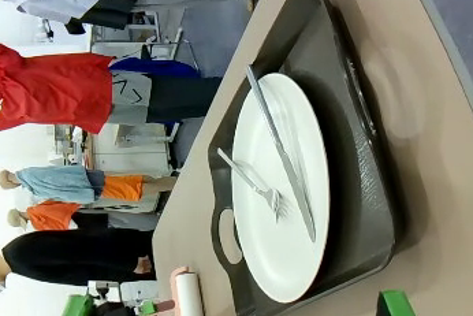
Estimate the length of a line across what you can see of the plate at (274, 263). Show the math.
Real span ≈ 25.2 cm
Opposite edges: (280, 74), (280, 301)
Span in pixels = 301 − 74 = 227 px
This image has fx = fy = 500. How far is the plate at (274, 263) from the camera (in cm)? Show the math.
Depth = focal length × real span / span in pixels = 500 × 25.2 / 227 = 55.5 cm
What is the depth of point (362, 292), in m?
0.442
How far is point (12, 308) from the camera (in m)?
3.969
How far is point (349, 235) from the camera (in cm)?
45.1
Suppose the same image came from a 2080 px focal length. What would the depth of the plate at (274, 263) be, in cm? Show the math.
Depth = focal length × real span / span in pixels = 2080 × 25.2 / 227 = 230.9 cm
